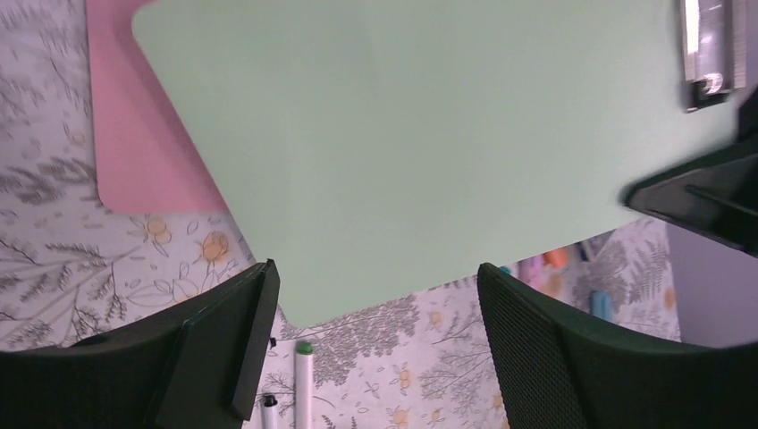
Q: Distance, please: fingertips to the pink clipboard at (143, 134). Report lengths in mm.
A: 192 millimetres
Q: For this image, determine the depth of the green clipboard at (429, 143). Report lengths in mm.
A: 228 millimetres
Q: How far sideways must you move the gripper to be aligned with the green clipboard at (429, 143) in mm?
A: 31 millimetres right
